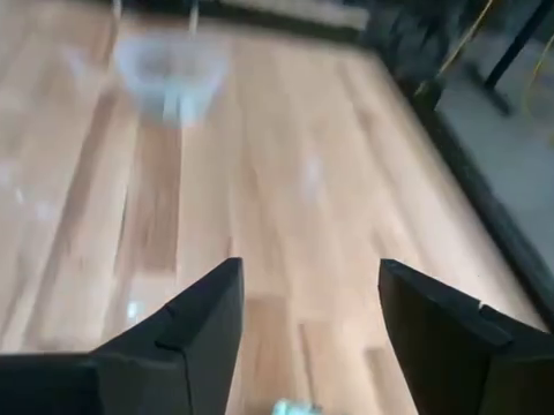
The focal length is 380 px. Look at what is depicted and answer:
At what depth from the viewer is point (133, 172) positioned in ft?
1.072

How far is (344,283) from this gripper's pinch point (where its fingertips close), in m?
0.200

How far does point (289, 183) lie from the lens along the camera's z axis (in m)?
0.362

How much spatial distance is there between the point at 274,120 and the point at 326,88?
12.3 cm

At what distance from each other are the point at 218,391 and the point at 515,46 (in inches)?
122.30

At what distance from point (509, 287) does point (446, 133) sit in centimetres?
22.7

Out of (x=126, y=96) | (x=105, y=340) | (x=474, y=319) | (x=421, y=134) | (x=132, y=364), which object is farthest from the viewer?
(x=421, y=134)

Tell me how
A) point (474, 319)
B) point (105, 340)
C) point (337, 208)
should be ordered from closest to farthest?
point (474, 319), point (105, 340), point (337, 208)

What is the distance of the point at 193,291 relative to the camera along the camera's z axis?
0.082m

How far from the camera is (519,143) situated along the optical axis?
2.323 metres

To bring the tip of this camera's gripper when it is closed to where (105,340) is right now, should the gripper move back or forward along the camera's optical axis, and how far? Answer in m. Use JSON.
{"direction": "forward", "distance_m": 0.121}

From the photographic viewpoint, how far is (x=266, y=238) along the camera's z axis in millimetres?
312

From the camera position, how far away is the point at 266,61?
1.713ft

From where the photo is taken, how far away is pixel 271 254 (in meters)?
0.303

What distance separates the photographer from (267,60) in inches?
20.69

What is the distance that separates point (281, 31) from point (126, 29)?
0.235 metres

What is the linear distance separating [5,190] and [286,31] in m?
0.473

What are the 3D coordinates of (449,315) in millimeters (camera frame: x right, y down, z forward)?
(32, 20, 70)

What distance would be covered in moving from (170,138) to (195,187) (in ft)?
0.224

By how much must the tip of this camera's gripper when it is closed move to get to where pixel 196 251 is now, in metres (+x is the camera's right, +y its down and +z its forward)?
(-0.073, 0.015, 0.178)

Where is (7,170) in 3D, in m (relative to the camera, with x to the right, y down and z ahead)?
(-0.214, -0.030, 0.297)

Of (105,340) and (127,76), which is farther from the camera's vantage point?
(127,76)

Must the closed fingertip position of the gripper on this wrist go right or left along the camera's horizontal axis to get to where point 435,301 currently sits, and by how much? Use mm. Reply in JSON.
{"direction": "right", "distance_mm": 20}

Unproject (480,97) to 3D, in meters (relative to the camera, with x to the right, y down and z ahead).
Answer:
(1.452, -0.786, 2.641)

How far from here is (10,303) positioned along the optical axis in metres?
0.231

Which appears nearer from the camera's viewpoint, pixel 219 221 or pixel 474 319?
pixel 474 319

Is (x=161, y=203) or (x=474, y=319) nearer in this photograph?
(x=474, y=319)
